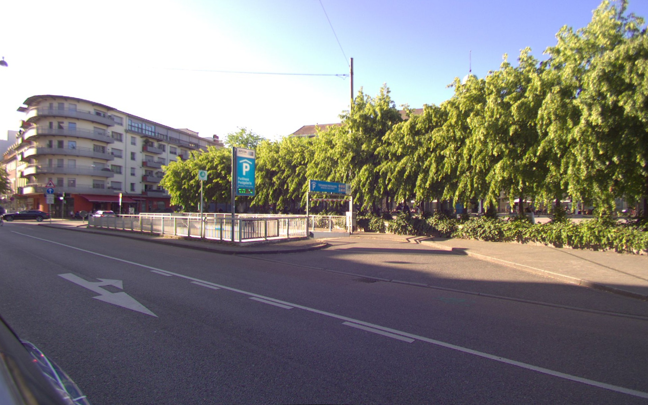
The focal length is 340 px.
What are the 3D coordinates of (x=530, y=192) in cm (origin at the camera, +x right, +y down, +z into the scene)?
(964, -39, 1532)

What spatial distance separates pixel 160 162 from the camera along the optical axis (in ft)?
228

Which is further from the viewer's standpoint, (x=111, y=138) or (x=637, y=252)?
(x=111, y=138)

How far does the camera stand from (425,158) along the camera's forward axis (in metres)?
16.4

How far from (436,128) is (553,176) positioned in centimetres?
539

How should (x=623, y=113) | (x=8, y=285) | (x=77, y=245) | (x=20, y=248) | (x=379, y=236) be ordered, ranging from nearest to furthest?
(x=8, y=285) → (x=623, y=113) → (x=20, y=248) → (x=77, y=245) → (x=379, y=236)

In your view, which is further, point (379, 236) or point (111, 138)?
point (111, 138)

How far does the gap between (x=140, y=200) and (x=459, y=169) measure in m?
62.1

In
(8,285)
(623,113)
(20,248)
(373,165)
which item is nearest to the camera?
(8,285)

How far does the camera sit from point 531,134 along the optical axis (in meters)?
12.5

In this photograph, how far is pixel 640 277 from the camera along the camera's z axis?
288 inches

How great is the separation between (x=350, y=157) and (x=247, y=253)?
9321 mm

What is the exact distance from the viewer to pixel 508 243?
13.4 metres

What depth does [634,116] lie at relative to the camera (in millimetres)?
10014

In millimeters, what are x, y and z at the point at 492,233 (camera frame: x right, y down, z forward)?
(7285, 1325, 14133)

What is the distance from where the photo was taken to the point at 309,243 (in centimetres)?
1437

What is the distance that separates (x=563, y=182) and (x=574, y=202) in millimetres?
992

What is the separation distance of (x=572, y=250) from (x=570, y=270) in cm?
421

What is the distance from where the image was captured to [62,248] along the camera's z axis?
1316 centimetres

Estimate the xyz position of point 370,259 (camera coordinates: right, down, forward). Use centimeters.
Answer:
(162, 180, 1068)

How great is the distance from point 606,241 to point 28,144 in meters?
75.0

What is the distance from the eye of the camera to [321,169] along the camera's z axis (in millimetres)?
22553

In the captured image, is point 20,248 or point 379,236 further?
point 379,236
